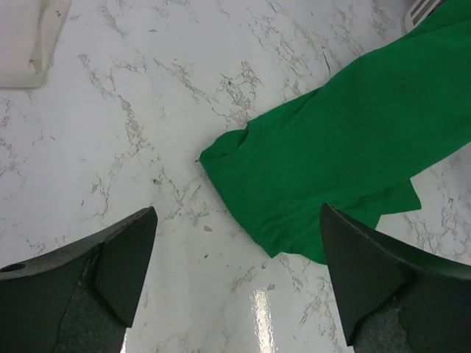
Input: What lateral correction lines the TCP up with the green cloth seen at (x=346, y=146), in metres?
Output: Roughly 0.160 metres right for the green cloth seen at (x=346, y=146).
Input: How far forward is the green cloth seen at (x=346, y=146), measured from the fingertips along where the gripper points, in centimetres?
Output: The green cloth seen at (x=346, y=146) is 22.5 centimetres ahead.
